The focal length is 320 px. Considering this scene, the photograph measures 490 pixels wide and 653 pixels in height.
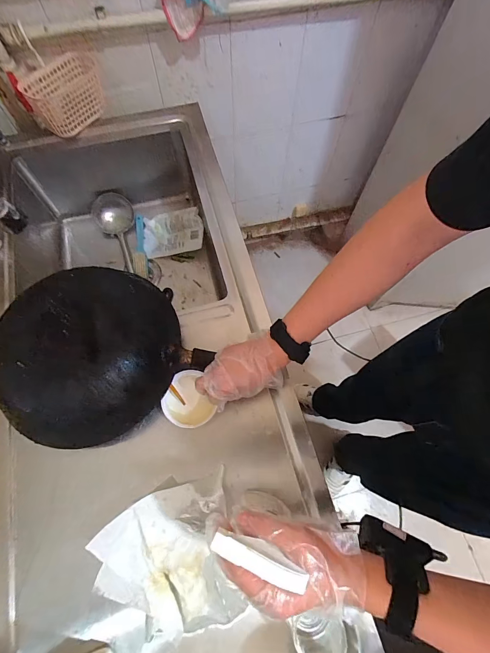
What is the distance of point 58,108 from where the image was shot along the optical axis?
707 millimetres

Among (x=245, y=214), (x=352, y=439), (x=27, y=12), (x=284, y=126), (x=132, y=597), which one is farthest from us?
(x=245, y=214)

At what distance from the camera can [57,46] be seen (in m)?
0.707

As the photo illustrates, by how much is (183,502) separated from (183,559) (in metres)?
0.070

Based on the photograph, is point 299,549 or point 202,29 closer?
point 299,549

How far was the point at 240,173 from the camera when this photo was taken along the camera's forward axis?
1.193 m

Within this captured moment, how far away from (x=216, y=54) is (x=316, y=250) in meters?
0.955

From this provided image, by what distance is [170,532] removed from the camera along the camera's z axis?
449 millimetres

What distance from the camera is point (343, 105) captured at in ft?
3.396

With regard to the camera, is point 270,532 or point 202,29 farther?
point 202,29

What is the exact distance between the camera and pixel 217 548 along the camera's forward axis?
0.922ft

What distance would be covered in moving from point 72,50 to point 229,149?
0.505 meters

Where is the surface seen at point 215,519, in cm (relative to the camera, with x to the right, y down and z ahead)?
(-3.1, 20.0, 32.9)

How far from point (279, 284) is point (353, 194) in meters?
0.531

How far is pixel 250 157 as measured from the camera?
3.749 feet

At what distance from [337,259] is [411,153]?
89.9 cm

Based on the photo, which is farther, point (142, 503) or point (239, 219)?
point (239, 219)

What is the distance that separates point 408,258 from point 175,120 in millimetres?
723

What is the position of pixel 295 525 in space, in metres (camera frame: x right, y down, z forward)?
(0.050, 0.198, 0.316)

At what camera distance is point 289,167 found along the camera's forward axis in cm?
121.5

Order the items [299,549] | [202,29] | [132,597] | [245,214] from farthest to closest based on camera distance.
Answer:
[245,214], [202,29], [132,597], [299,549]

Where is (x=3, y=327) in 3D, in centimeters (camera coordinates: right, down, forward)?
(-38.1, 0.2, 50.0)

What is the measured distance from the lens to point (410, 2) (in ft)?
2.616
